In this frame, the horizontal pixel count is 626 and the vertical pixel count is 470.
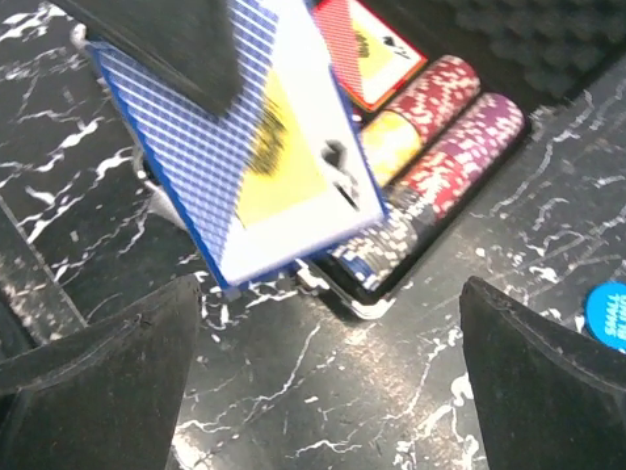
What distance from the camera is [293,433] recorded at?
1.136 ft

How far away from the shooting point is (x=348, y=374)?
14.12 inches

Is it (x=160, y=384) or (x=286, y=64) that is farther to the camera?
(x=286, y=64)

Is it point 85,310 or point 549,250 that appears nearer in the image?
point 85,310

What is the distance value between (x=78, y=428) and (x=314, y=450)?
0.948ft

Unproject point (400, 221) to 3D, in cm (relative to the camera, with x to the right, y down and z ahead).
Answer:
(5.8, -0.9, 33.9)

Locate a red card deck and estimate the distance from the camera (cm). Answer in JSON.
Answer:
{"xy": [365, 49], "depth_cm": 39.3}

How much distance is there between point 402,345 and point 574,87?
0.717ft

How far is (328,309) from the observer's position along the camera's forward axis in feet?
1.21

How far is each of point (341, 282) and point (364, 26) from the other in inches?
8.07

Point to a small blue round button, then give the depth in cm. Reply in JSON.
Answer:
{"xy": [617, 314], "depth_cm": 37.8}

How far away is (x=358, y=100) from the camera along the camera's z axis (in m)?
0.38

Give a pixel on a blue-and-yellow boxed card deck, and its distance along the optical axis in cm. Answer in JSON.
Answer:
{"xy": [268, 154], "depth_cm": 16.7}

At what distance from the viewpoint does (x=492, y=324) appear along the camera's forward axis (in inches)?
4.58

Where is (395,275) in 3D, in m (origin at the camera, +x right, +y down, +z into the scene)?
(0.056, 0.027, 0.346)

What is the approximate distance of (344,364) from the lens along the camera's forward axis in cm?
36.0

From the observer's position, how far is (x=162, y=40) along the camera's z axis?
141 mm

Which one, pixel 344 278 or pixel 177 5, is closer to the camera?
pixel 177 5

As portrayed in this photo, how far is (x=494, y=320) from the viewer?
115 mm

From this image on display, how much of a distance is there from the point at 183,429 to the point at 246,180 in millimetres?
234
